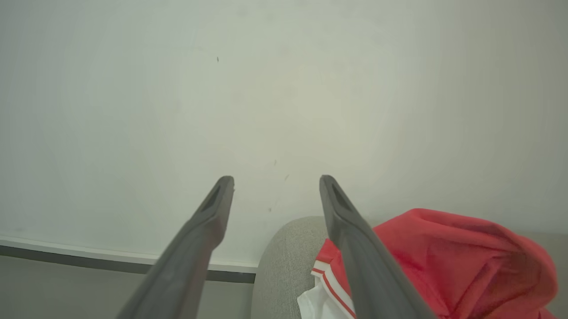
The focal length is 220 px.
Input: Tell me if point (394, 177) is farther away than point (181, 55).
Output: yep
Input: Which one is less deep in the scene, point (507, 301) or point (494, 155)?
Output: point (507, 301)
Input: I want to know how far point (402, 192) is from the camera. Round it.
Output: 0.55 m
